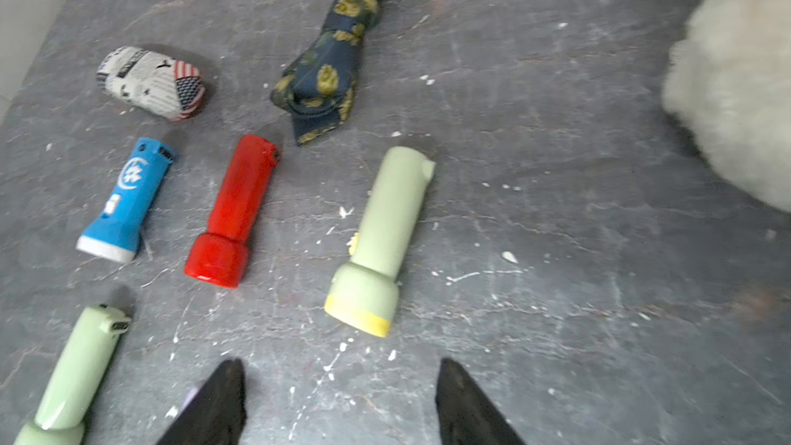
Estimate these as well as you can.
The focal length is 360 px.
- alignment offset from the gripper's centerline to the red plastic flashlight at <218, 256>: 0.099 m left, then 0.092 m down
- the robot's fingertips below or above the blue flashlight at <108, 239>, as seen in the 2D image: Below
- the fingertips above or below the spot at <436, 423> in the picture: Above
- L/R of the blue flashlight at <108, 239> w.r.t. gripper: Left
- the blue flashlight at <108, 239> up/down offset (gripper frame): 0.108 m down
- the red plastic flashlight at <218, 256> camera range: 0.279 m
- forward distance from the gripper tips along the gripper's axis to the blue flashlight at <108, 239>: 0.201 m
